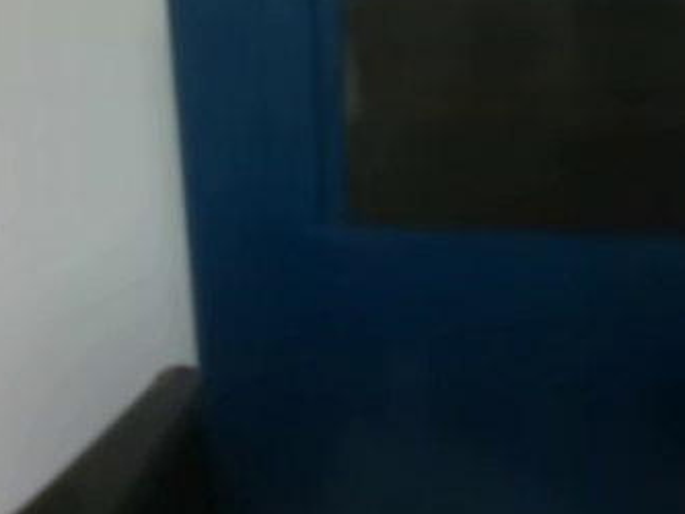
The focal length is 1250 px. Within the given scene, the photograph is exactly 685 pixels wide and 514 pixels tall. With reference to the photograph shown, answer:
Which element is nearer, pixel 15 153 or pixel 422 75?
pixel 422 75

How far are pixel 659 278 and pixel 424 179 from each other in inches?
0.79

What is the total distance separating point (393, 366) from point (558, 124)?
0.024 meters

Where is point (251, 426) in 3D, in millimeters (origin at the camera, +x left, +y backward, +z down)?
(8, -107, 14)

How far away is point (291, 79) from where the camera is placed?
95 mm

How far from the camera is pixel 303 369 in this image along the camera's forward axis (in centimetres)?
10.4

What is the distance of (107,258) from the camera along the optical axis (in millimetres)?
134

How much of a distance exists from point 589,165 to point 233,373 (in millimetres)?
34

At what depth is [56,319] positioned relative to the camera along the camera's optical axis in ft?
0.453

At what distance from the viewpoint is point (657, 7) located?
9.0 centimetres

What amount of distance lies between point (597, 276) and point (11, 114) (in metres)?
0.065

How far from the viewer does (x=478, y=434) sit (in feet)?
0.341

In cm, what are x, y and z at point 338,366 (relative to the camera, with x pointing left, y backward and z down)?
(0.0, -10.4, 0.9)

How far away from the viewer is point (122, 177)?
0.131 m

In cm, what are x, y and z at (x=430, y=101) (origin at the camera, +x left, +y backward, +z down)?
(-0.7, -9.4, -1.2)

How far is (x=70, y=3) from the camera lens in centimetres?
12.4

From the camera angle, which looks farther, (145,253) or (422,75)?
(145,253)

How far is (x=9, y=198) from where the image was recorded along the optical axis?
133 mm

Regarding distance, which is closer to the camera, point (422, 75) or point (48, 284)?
point (422, 75)
